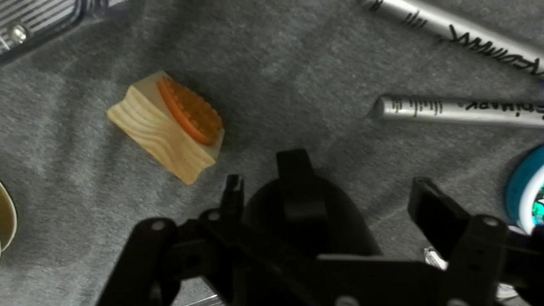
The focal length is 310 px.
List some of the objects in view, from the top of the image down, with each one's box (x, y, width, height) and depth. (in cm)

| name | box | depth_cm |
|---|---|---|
| silver marker | [363, 0, 181, 79] | 16.9 |
| wooden block | [107, 71, 117, 113] | 14.4 |
| orange plastic piece | [157, 77, 66, 69] | 15.9 |
| silver marker | [370, 96, 174, 32] | 18.7 |
| blue round container | [505, 146, 39, 87] | 20.5 |

